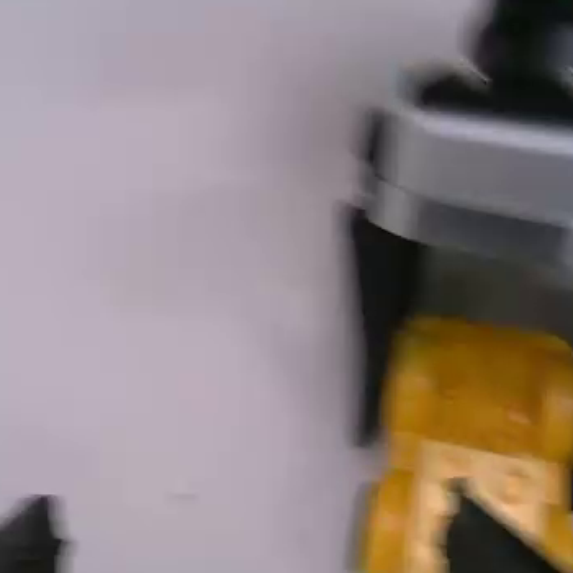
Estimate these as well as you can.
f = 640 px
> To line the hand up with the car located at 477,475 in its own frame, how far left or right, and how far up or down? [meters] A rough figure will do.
right 0.06 meters, down 0.04 meters
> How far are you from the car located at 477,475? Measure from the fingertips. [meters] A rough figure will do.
about 0.09 meters
